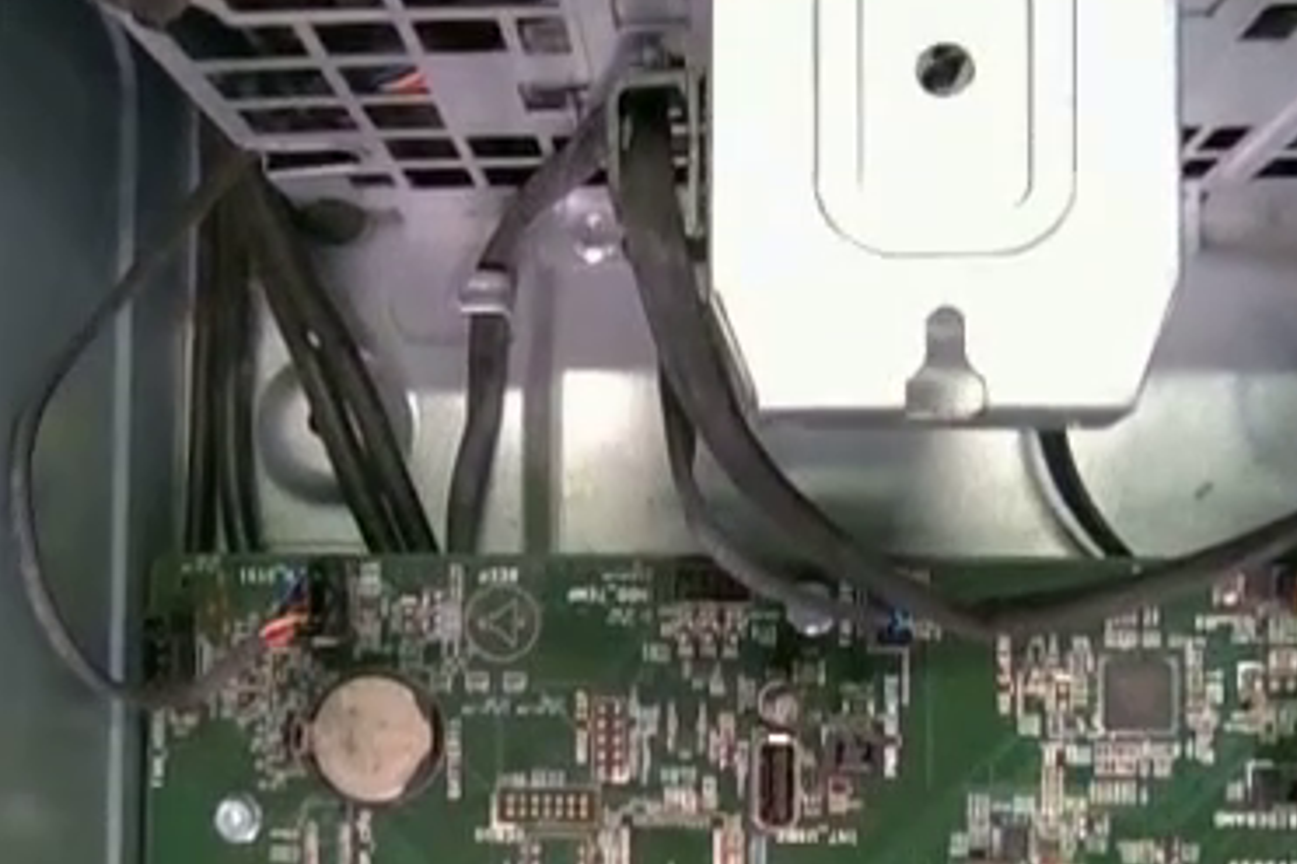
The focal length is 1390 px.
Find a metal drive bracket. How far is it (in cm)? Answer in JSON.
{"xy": [945, 236], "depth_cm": 14.3}
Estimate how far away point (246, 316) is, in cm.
24.8
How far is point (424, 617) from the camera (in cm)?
23.0
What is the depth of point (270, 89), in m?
0.194
